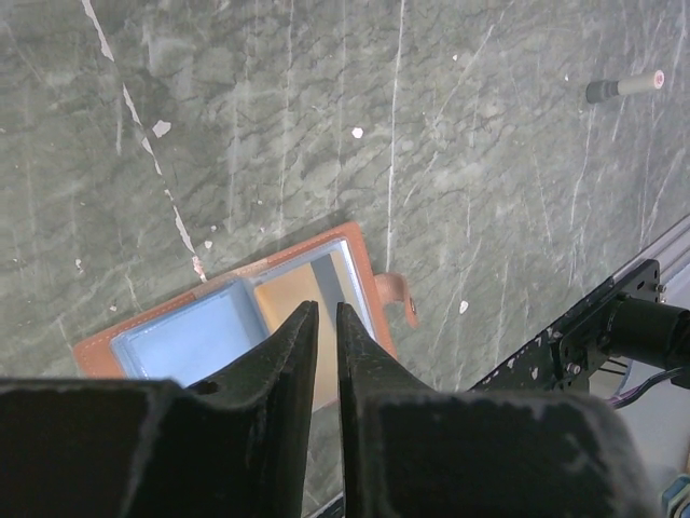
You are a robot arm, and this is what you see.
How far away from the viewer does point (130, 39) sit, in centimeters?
about 18.8 centimeters
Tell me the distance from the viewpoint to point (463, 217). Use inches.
about 12.5 inches
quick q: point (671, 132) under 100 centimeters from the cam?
yes
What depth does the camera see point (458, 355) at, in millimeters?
about 337 millimeters
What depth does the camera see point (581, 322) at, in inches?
about 16.2 inches
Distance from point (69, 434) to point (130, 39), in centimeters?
about 20.7 centimeters
